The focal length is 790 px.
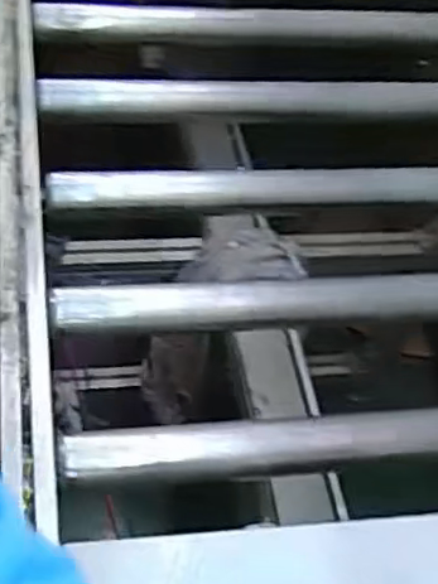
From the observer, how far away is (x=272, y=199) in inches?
34.43

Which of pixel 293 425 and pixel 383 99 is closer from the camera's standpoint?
pixel 293 425

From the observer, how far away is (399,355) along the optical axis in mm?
1609

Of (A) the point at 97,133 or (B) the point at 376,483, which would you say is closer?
(B) the point at 376,483

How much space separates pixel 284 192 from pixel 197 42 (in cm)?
30.2

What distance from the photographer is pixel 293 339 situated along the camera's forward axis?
101.3 centimetres

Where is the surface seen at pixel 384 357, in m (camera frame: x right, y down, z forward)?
(0.329, 0.131, 1.613)

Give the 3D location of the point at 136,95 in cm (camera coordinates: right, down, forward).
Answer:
(-9.7, -23.1, 92.6)

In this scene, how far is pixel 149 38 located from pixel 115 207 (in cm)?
31.4

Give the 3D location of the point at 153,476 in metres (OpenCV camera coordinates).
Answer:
(-0.054, 0.151, 0.645)

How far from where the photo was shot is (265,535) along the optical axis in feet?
1.95

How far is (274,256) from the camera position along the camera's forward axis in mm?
1050

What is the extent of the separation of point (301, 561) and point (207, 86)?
1.887 ft

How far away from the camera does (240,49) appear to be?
104.5 cm

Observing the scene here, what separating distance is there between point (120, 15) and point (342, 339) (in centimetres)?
82.2

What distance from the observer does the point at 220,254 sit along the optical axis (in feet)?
3.54

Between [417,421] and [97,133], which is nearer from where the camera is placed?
[417,421]

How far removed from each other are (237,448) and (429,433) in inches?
6.77

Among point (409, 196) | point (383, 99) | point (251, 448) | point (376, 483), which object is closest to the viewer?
point (251, 448)

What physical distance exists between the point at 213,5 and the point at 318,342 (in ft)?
2.38

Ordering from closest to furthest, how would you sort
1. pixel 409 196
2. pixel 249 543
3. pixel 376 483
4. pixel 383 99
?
pixel 249 543, pixel 376 483, pixel 409 196, pixel 383 99

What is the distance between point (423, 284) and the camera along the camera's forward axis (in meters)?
0.81

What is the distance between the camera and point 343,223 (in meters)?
1.18
